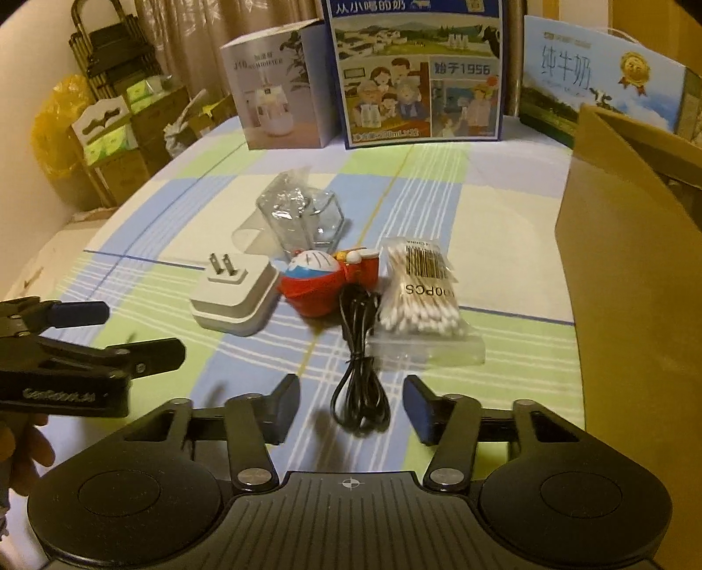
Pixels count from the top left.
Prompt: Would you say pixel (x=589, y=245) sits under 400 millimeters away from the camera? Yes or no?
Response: yes

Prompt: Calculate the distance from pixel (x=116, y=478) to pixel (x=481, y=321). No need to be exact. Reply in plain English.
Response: Measured in 3D, the distance from pixel (x=116, y=478) to pixel (x=481, y=321) is 220 millimeters.

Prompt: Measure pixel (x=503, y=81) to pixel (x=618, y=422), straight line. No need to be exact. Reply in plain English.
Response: The direct distance between pixel (x=503, y=81) and pixel (x=618, y=422) works out to 422 millimeters.

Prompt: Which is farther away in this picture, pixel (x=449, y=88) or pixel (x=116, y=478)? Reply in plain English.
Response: Looking at pixel (x=449, y=88) and pixel (x=116, y=478), the one further back is pixel (x=449, y=88).

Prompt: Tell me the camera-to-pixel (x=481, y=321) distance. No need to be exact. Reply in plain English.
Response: The distance between the lens and pixel (x=481, y=321) is 216 millimeters.

